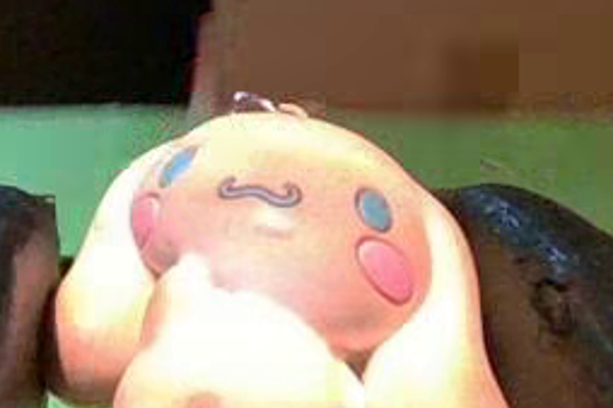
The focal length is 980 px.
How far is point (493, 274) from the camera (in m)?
0.085
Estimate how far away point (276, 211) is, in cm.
8.6
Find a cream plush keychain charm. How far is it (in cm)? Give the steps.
Location: (271, 293)
Edge pixels: (59, 395), (475, 282)
Size in pixels = sqrt((475 - 59)^2 + (395 - 282)^2) = 431 px
Actual size: about 3.8 cm
Depth = focal length * actual size / size in pixels = 980 * 3.8 / 431 = 8.6 cm
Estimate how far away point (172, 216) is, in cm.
8.9
